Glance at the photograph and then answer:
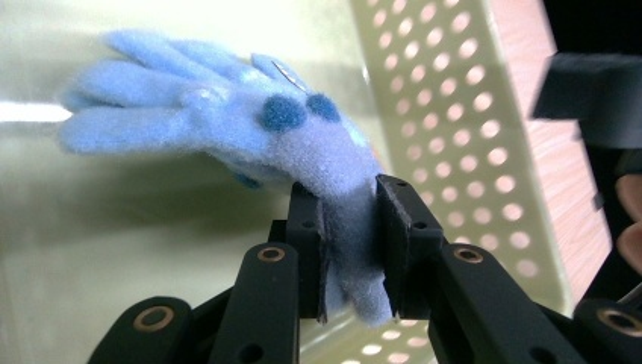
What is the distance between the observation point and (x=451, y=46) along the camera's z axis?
18.3 centimetres

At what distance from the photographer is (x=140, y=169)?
13.1 centimetres

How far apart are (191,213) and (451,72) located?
157 millimetres

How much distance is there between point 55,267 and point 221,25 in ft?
0.417

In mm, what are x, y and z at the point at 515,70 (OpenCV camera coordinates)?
(249, -143, 418)

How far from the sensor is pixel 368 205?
3.34 inches

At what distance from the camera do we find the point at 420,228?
0.221ft

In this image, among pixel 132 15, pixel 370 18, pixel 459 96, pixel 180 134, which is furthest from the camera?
pixel 370 18

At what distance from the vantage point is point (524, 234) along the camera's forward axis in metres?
0.169

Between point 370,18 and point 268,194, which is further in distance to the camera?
point 370,18

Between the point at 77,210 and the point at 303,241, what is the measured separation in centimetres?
9.7

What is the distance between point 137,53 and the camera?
0.097 meters

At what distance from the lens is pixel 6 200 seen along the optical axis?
0.105 meters

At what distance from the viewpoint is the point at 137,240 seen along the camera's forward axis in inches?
4.96

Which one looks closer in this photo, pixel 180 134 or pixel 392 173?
pixel 180 134

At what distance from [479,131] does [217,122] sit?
150mm

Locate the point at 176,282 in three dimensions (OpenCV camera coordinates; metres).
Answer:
(-0.058, 0.040, 0.132)
